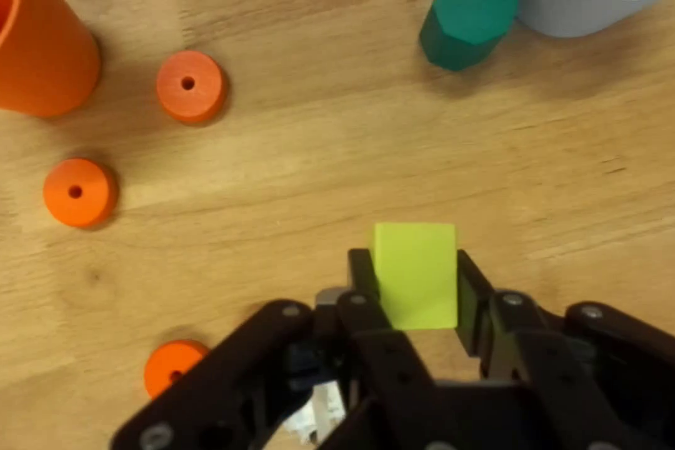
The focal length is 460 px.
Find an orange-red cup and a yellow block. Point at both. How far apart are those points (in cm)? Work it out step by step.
Orange-red cup: pixel (41, 62), depth: about 19.4 cm
Yellow block: pixel (415, 275), depth: about 15.2 cm
Difference across the image: about 17.3 cm
Depth difference = 19.4 - 15.2 = 4.2 cm
Distance = sqrt(difference across the image^2 + depth difference^2) = sqrt(17.3^2 + 4.2^2) = 17.8 cm
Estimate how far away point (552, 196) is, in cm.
24.9
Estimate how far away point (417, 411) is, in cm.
7.8
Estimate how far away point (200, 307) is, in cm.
25.2
